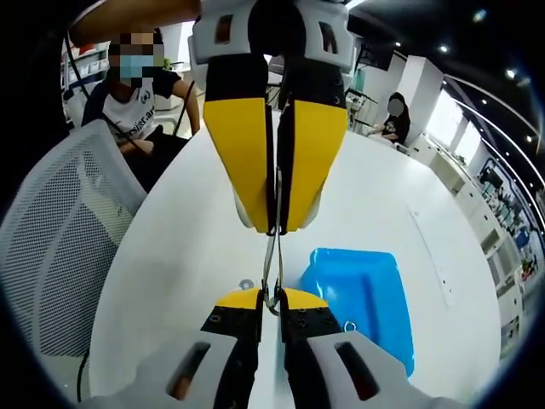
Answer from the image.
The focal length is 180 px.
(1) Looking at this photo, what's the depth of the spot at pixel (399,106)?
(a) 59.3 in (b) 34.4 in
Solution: a
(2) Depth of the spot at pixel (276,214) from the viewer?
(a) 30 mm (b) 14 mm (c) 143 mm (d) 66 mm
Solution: d
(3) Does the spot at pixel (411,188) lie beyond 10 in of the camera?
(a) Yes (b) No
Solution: a
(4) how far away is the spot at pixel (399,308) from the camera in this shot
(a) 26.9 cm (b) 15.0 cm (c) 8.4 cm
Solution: b
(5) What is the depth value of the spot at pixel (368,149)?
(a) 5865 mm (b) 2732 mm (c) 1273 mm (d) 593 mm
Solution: d
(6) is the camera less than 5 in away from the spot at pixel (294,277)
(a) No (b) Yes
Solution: a
